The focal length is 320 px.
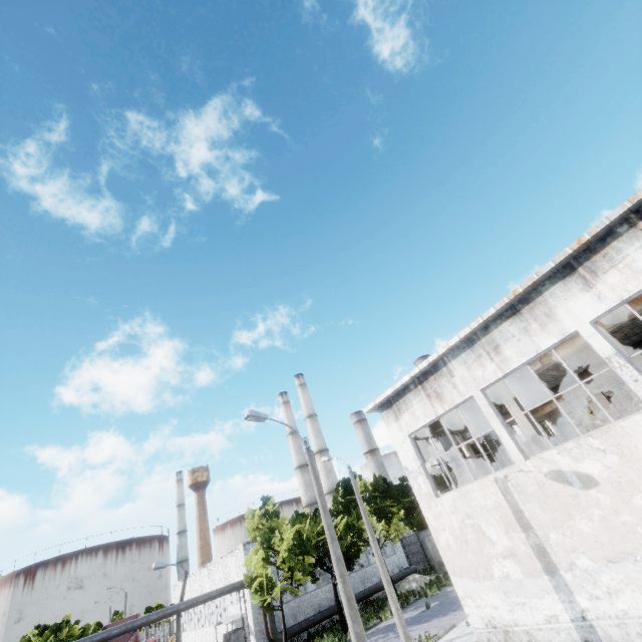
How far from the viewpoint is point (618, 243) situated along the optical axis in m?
9.32

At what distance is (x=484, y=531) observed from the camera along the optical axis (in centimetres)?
1142

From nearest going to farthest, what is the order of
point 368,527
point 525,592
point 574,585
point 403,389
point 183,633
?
point 574,585
point 525,592
point 403,389
point 368,527
point 183,633

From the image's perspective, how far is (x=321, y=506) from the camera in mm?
11945

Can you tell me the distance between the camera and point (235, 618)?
2698 cm

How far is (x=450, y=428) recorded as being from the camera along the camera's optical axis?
57.9 ft

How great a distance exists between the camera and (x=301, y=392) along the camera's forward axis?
59062mm

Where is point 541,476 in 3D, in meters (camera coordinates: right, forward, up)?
(7.00, 10.21, -4.96)

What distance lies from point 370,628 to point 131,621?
1618 cm

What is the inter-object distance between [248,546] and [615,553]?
28.8 m

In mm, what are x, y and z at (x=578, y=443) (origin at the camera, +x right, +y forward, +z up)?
(7659, 9555, -3658)

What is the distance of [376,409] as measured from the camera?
16453 mm

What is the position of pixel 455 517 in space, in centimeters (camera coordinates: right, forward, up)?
(517, 1230, -751)

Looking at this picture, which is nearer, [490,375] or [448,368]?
[490,375]

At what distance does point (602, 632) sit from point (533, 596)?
1678 millimetres

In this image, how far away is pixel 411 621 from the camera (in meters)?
20.7

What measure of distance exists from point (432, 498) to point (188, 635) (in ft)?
143

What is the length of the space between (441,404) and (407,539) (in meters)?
36.6

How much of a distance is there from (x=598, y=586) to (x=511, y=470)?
3.25m

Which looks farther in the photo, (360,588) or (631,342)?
(360,588)

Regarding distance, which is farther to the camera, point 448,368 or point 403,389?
point 403,389

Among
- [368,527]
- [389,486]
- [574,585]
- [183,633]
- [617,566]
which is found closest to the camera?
[617,566]

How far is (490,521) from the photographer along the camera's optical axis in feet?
37.1
